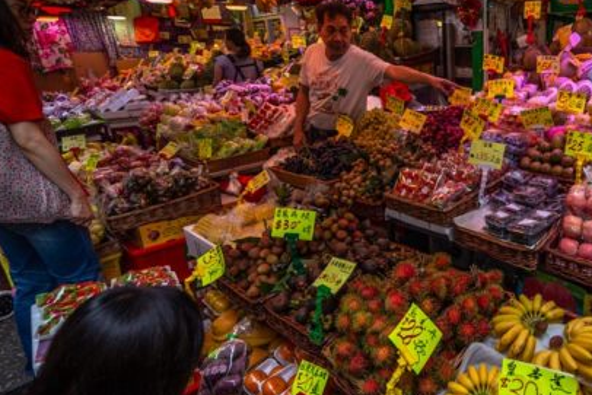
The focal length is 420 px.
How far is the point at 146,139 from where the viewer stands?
21.8 feet

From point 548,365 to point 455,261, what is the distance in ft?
4.68

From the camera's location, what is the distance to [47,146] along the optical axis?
2.55 meters

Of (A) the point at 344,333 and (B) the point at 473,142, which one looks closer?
(A) the point at 344,333

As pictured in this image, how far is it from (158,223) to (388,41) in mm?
5228

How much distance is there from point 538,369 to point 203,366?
179 centimetres

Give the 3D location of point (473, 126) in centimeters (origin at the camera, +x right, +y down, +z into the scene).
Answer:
(122, -49, 266)

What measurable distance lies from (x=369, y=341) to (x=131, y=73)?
10373mm

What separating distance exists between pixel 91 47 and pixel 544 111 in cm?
1332

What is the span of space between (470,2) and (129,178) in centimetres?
599

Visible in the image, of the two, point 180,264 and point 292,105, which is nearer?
point 180,264

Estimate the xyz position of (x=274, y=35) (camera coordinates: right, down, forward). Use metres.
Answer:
(-0.52, -5.28, 14.02)

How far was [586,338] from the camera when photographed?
1.30 metres

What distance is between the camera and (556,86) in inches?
121

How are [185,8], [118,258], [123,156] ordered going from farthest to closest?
[185,8], [123,156], [118,258]

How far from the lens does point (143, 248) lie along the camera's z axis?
11.8 ft

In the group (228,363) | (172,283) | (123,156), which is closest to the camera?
(228,363)

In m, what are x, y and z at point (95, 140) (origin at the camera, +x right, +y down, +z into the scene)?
(-2.62, -0.80, 6.59)

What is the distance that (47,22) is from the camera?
12335mm

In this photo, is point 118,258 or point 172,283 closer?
point 172,283

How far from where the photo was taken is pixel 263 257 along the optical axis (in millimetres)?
2439

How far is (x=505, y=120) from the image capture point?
8.98 feet

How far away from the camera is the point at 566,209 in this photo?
6.17 feet
